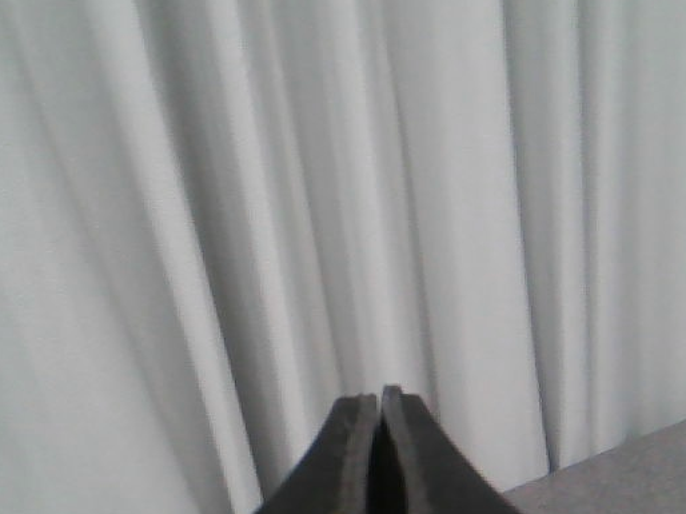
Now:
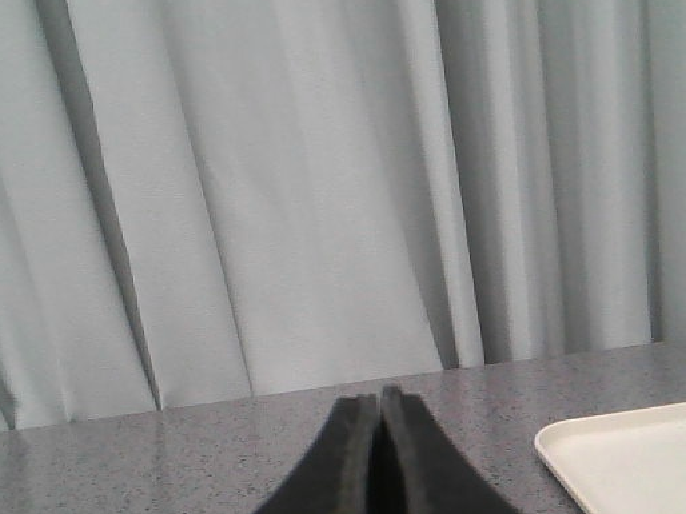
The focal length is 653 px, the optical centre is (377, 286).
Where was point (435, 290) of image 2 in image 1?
[223, 504]
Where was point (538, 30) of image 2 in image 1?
[304, 218]
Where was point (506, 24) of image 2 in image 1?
[270, 227]
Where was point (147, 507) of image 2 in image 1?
out of view
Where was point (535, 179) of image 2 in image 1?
[318, 368]
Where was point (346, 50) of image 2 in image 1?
[86, 276]
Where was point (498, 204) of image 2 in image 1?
[282, 403]
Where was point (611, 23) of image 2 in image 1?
[376, 220]
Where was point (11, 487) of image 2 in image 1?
out of view
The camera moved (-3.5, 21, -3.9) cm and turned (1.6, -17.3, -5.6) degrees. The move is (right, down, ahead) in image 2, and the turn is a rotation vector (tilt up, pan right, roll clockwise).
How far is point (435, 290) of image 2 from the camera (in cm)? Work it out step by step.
Same point in image 1: (223, 504)
Lens distortion: small
Without the rotation = (223, 504) rotated by (-1.6, 17.3, 5.6) degrees = (401, 512)
Parallax in y = 512 − 290 = 222 px
Pixels from centre = 512 − 286 = 226 px
Depth = (focal length × move down − pixels from centre × move ahead) ÷ parallax = (653 × 21 − 226 × (-3.9)) ÷ 222 = (13713 − (-881.4)) ÷ 222 = 14594.4 ÷ 222 = 65.7 cm
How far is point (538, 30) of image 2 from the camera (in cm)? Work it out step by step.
Same point in image 1: (304, 218)
Lens distortion: small
Without the rotation = (304, 218) rotated by (-1.6, 17.3, 5.6) degrees = (509, 239)
Parallax in y = 239 − 30 = 209 px
Pixels from centre = 239 − 286 = -47 px
Depth = (focal length × move down − pixels from centre × move ahead) ÷ parallax = (653 × 21 − (-47) × (-3.9)) ÷ 209 = (13713 − 183.3) ÷ 209 = 13529.7 ÷ 209 = 64.7 cm
